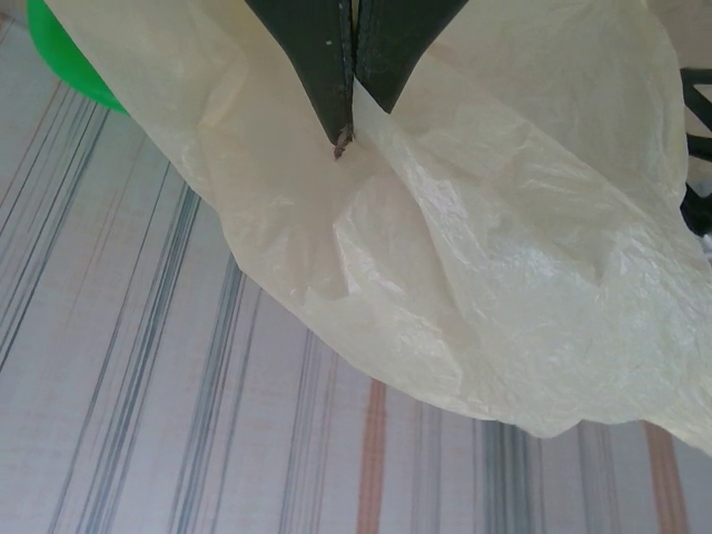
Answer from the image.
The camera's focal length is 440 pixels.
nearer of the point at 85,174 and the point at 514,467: the point at 85,174
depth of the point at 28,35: 52 cm
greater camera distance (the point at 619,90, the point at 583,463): the point at 583,463
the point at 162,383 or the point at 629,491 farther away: the point at 629,491
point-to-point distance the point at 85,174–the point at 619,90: 56 cm
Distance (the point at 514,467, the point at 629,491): 19 cm
